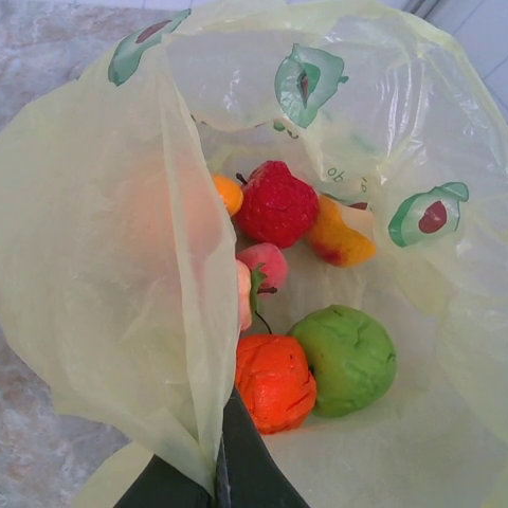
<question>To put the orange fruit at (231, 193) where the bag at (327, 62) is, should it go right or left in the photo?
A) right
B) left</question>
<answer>A)</answer>
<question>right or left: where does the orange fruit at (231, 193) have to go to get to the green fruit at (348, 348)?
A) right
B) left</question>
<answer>A)</answer>
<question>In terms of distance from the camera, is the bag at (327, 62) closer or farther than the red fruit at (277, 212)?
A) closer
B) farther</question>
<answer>A)</answer>
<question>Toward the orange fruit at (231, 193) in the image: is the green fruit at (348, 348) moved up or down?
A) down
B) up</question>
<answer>B)</answer>
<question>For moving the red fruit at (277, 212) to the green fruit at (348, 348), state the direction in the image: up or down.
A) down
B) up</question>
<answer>A)</answer>
